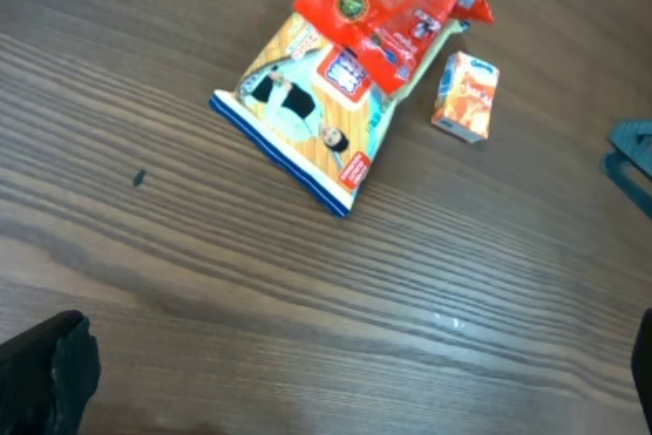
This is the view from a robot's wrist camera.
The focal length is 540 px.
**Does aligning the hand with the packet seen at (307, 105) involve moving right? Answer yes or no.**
No

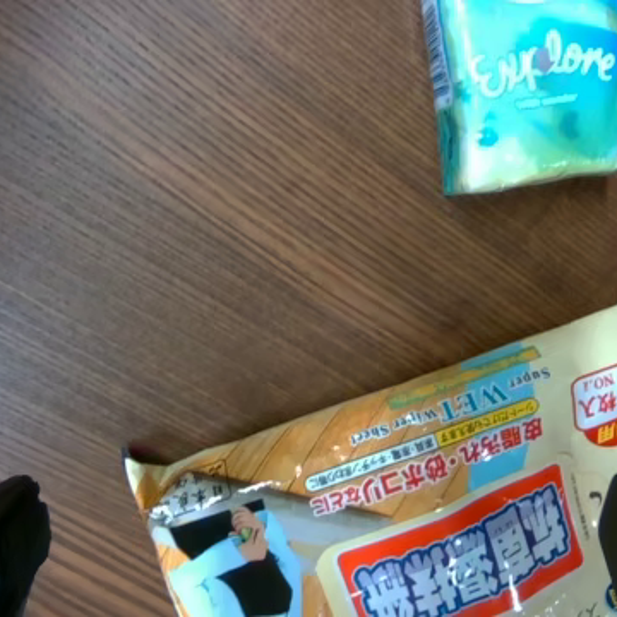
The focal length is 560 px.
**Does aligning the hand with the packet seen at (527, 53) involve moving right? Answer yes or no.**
Yes

